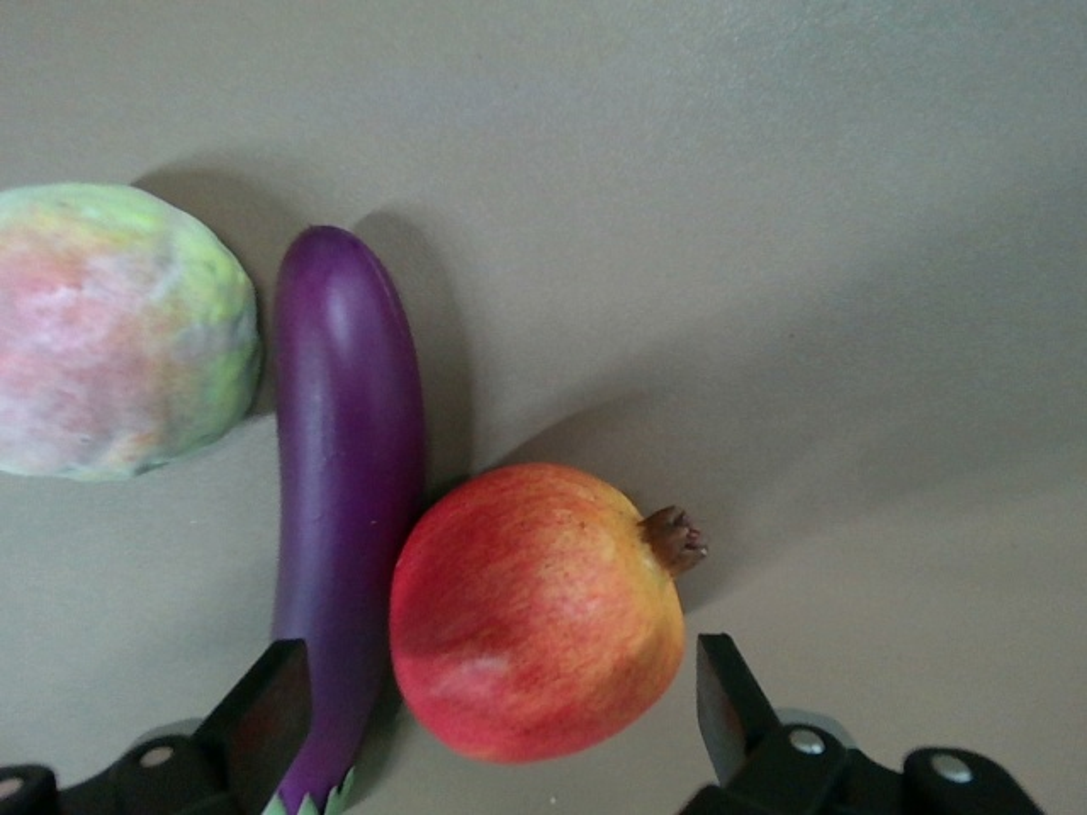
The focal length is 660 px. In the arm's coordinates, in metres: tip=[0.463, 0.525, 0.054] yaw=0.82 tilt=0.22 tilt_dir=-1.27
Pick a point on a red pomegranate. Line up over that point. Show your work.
Red pomegranate: at (534, 610)
Spot straight below the gripper: (504, 649)
Gap right in the image ≈ 0.009 m
Gap up in the image ≈ 0.021 m
Image right, in the arm's axes = (cos(yaw), sin(yaw)) = (cos(0.82), sin(0.82)) = (0.682, 0.731)
Image up, in the arm's axes = (-sin(yaw), cos(yaw)) = (-0.731, 0.682)
Move = gap right * image right + gap up * image up = 0.009 * (0.682, 0.731) + 0.021 * (-0.731, 0.682) = (-0.009, 0.021) m
New position = tip + move = (0.463, 0.525) + (-0.009, 0.021) = (0.454, 0.546) m
Distance to move = sqrt((-0.009)^2 + 0.021^2) = 0.023 m
Lined up to begin with (within 0.02 m)? 0.023 >= 0.02, so no
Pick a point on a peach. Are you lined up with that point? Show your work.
Peach: at (121, 331)
Spot straight below the gripper: (504, 649)
Gap right in the image ≈ -0.078 m
Gap up in the image ≈ 0.082 m
Image right, in the arm's axes = (cos(yaw), sin(yaw)) = (cos(0.82), sin(0.82)) = (0.682, 0.731)
Image up, in the arm's axes = (-sin(yaw), cos(yaw)) = (-0.731, 0.682)
Move = gap right * image right + gap up * image up = -0.078 * (0.682, 0.731) + 0.082 * (-0.731, 0.682) = (-0.113, -0.001) m
New position = tip + move = (0.463, 0.525) + (-0.113, -0.001) = (0.350, 0.524) m
Distance to move = sqrt((-0.113)^2 + (-0.001)^2) = 0.113 m
Lined up (within 0.02 m)? 0.113 >= 0.02, so no
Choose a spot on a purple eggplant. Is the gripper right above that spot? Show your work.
Purple eggplant: at (349, 476)
Spot straight below the gripper: (504, 649)
Gap right in the image ≈ -0.039 m
Gap up in the image ≈ 0.043 m
Image right, in the arm's axes = (cos(yaw), sin(yaw)) = (cos(0.82), sin(0.82)) = (0.682, 0.731)
Image up, in the arm's axes = (-sin(yaw), cos(yaw)) = (-0.731, 0.682)
Move = gap right * image right + gap up * image up = -0.039 * (0.682, 0.731) + 0.043 * (-0.731, 0.682) = (-0.058, 0.001) m
New position = tip + move = (0.463, 0.525) + (-0.058, 0.001) = (0.405, 0.526) m
Distance to move = sqrt((-0.058)^2 + 0.001^2) = 0.058 m
Lined up (within 0.02 m)? 0.058 >= 0.02, so no
